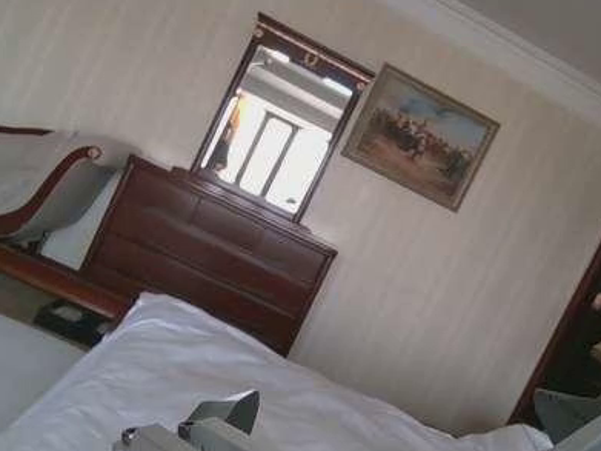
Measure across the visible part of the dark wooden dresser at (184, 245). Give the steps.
Physical size ≈ 108.7 cm
Edge pixels: (108, 211), (311, 303)
Size in the image = sqrt((311 - 108)^2 + (303 - 211)^2) = 223 px
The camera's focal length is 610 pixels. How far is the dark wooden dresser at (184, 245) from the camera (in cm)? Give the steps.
Distance = focal length * physical size / size in the image = 610 * 108.7 / 223 = 297.3 cm
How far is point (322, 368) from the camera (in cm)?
360.0
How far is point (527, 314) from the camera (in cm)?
372.4
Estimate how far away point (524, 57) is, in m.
3.523
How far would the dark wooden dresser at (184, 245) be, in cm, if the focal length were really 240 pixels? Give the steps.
Distance = focal length * physical size / size in the image = 240 * 108.7 / 223 = 117.0 cm
